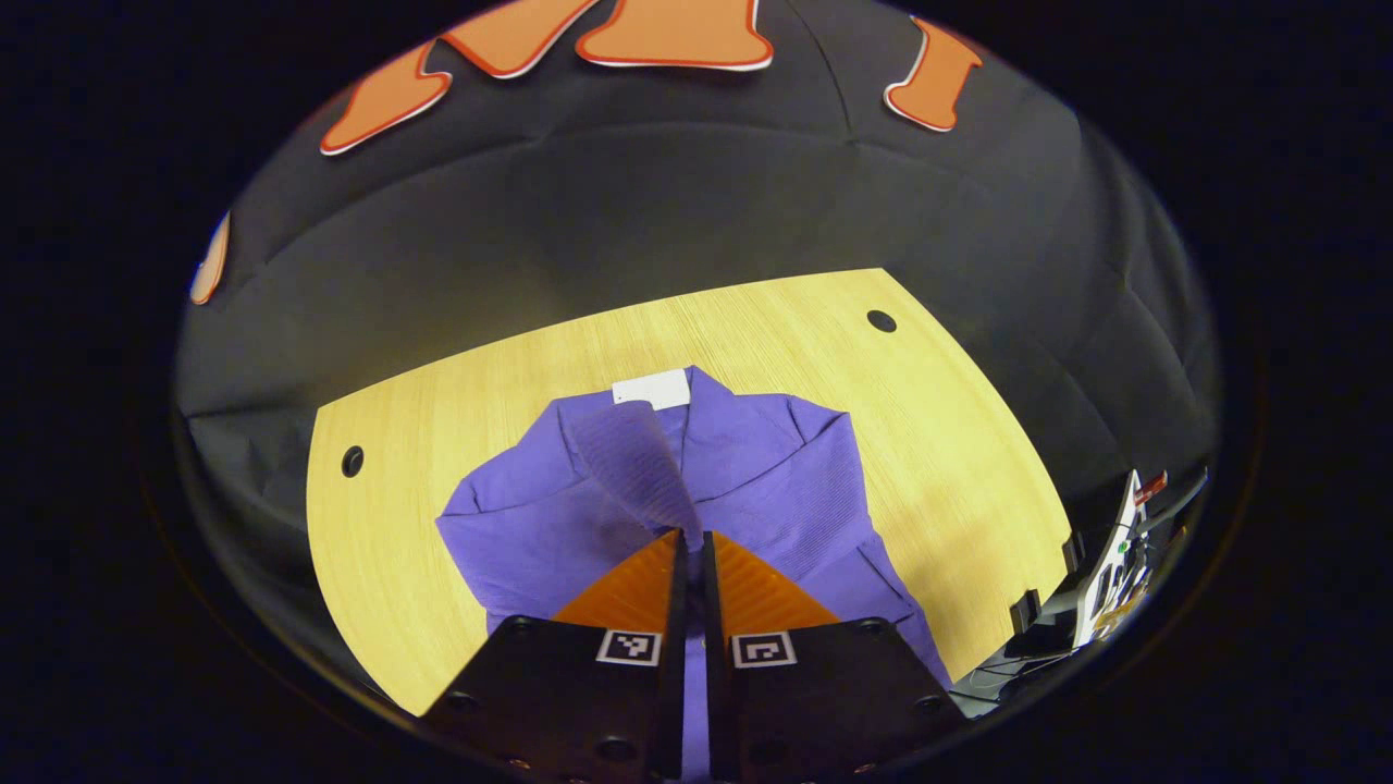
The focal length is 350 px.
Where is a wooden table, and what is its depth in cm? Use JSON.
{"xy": [435, 403], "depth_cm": 40.4}
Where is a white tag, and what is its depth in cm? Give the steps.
Position in the image: (651, 389)
Edge pixels: (615, 401), (688, 385)
Span in pixels = √((688 − 615)² + (401 − 385)²) = 75 px
Actual span ≈ 9.0 cm
Depth = focal length × actual span ÷ span in pixels = 350 × 9.0 ÷ 75 = 42.0 cm
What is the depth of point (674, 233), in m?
0.374
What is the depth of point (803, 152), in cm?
27.6
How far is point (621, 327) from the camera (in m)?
0.482
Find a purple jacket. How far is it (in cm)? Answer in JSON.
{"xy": [763, 479], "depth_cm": 35.0}
